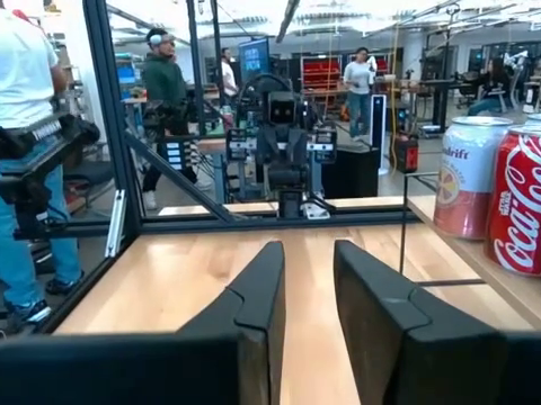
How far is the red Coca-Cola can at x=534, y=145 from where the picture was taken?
I'd estimate 28.1 cm.
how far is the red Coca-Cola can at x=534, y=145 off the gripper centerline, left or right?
Roughly 19.1 cm right.
